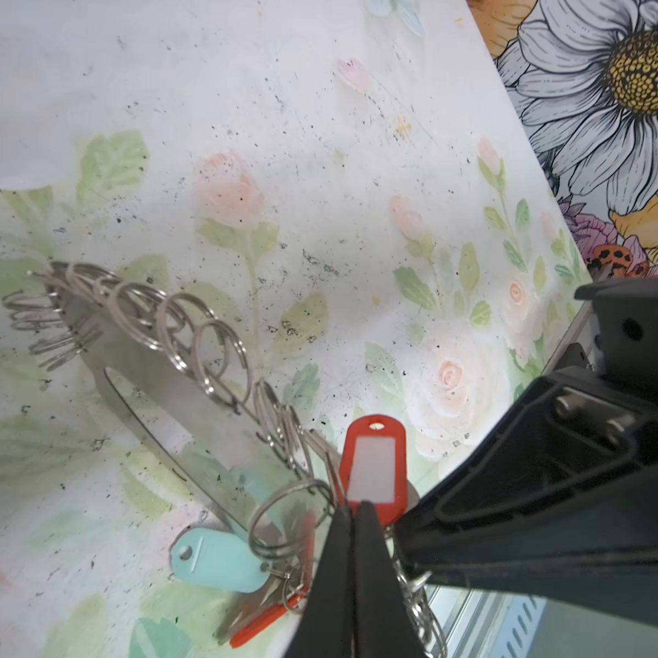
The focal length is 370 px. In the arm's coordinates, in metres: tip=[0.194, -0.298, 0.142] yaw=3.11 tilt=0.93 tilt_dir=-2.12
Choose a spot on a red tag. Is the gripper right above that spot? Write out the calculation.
Red tag: at (375, 455)
Going straight down, the gripper lands at: (216, 484)
Error right in the picture: about 0.019 m
Error up in the picture: about 0.017 m
Picture right, in the arm's axes = (cos(yaw), sin(yaw)) = (cos(3.11), sin(3.11)) = (-1.000, 0.032)
Picture up, in the arm's axes = (-sin(yaw), cos(yaw)) = (-0.032, -1.000)
Move = error right * picture right + error up * picture up = 0.019 * (-1.000, 0.032) + 0.017 * (-0.032, -1.000) = (-0.020, -0.016) m
Target = tip + move = (0.194, -0.298) + (-0.020, -0.016) = (0.174, -0.314) m
Length of the move = sqrt((-0.020)^2 + (-0.016)^2) = 0.026 m
Lined up (within 0.02 m)? 0.026 >= 0.02, so no
